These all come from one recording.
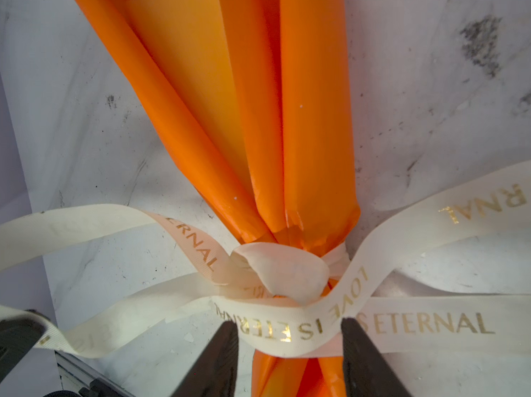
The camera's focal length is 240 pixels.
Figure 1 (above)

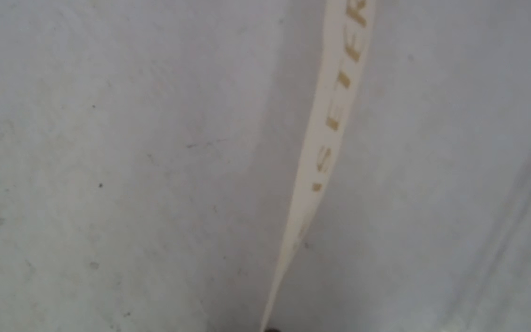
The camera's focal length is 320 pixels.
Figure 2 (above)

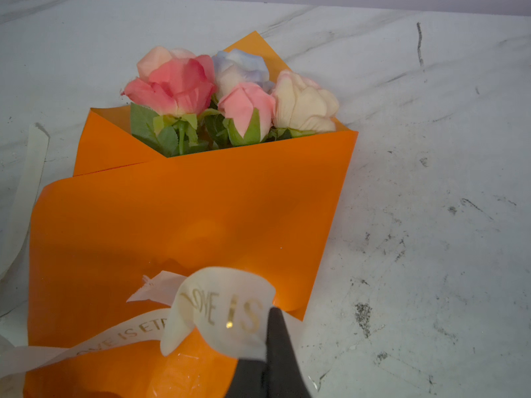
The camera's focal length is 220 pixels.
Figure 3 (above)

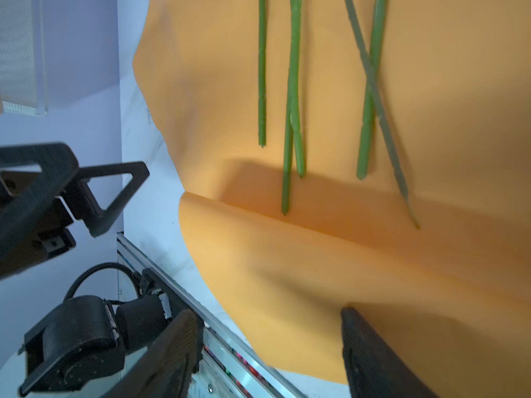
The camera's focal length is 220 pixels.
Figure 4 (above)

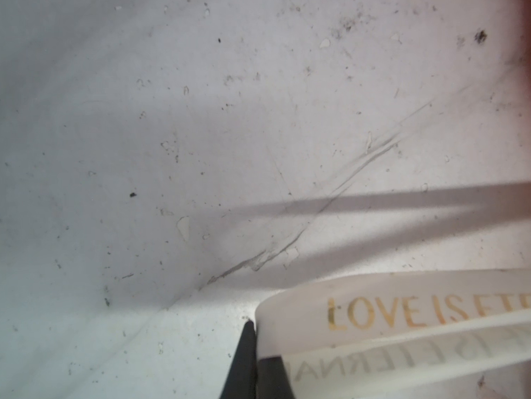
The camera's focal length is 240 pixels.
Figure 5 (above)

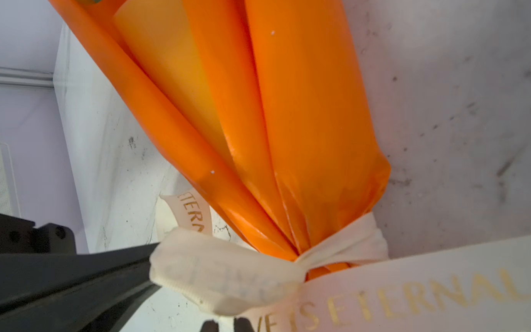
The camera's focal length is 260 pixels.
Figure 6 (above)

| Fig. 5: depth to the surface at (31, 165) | 109 millimetres |
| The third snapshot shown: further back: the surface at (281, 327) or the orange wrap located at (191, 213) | the orange wrap located at (191, 213) |
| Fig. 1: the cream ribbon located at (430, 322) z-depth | 130 millimetres |
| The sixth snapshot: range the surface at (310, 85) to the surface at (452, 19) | 56 millimetres |
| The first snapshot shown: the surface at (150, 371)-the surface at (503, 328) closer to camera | the surface at (503, 328) |
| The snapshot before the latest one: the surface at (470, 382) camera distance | 140 millimetres |
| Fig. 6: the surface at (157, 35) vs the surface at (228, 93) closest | the surface at (228, 93) |
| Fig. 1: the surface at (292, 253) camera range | 121 millimetres |
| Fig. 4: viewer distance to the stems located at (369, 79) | 125 millimetres |
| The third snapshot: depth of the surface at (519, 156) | 248 millimetres |
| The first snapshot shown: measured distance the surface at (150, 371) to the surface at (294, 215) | 363 millimetres |
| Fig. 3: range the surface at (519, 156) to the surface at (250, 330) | 344 millimetres |
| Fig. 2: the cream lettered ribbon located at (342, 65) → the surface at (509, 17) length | 43 millimetres |
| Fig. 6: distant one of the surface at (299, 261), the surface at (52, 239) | the surface at (52, 239) |
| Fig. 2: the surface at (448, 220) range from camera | 93 millimetres |
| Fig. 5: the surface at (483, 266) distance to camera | 132 millimetres |
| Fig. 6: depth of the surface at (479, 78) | 108 millimetres |
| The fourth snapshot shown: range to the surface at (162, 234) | 362 millimetres |
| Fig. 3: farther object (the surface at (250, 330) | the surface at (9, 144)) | the surface at (9, 144) |
